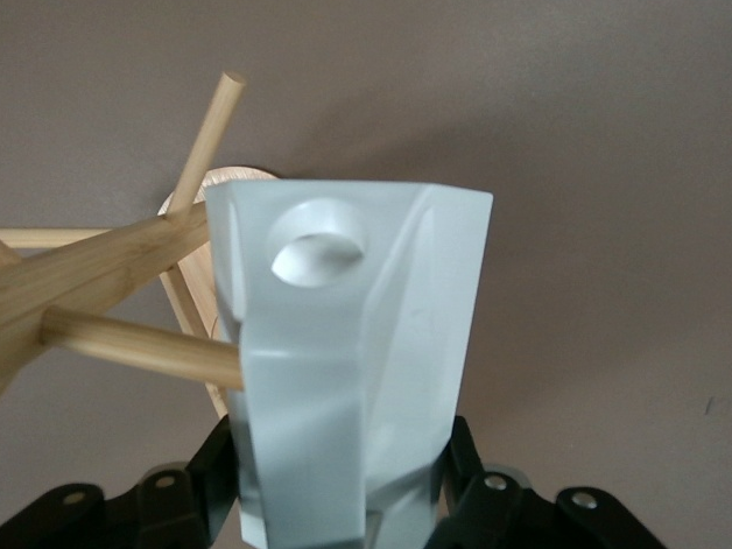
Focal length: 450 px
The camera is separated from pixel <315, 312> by 87 millimetres.
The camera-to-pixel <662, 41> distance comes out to 354 millimetres.
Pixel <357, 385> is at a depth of 84 millimetres.
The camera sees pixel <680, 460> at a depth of 453 millimetres.
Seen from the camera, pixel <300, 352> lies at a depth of 82 millimetres.
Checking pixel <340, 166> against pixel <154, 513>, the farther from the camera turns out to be pixel <340, 166>.
